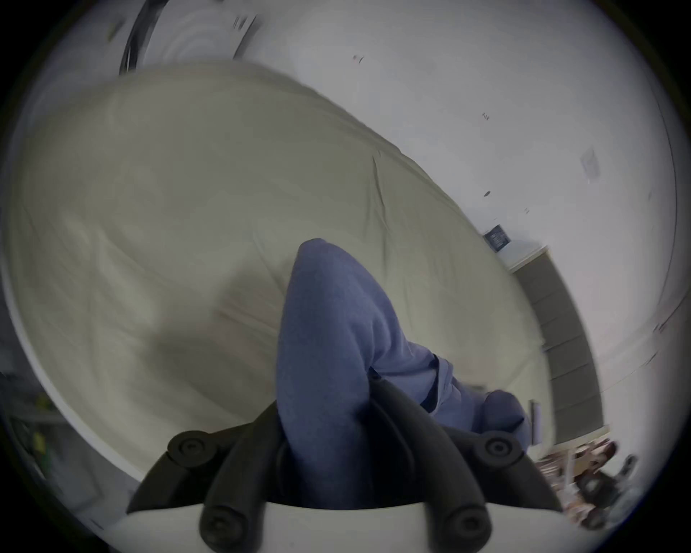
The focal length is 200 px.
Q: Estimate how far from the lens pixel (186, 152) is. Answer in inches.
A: I'd estimate 6.3in.
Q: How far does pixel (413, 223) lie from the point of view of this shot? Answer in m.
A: 0.380m or so.
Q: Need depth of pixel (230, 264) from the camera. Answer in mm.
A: The depth is 148mm.
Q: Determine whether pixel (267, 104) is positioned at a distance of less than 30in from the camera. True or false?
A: true
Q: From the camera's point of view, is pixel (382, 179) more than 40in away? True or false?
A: false
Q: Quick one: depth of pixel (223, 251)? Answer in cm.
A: It's about 14.9cm away.
